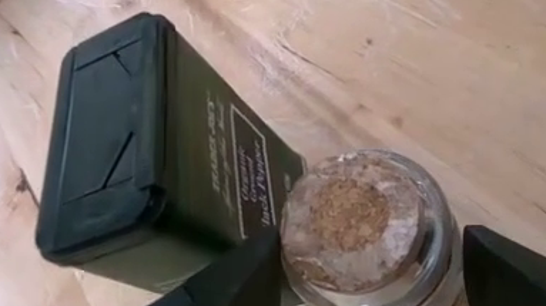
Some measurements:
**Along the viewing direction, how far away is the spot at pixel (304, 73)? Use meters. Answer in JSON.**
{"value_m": 0.197}

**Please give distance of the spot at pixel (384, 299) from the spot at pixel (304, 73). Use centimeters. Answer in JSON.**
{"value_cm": 12.5}

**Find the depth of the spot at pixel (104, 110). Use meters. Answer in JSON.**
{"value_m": 0.107}

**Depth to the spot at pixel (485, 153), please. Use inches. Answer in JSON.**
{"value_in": 5.7}

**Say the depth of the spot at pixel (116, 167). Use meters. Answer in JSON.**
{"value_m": 0.097}

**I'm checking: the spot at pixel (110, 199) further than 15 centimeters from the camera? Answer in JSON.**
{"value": false}

